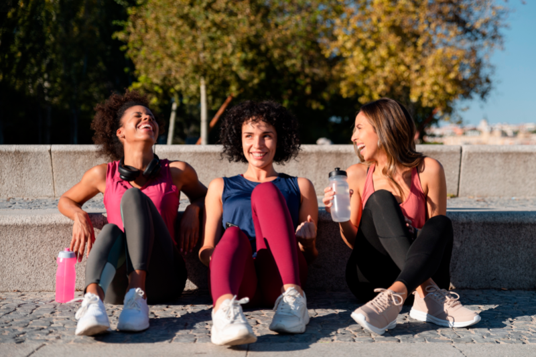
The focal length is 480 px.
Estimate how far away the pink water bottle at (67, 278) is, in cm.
337.5
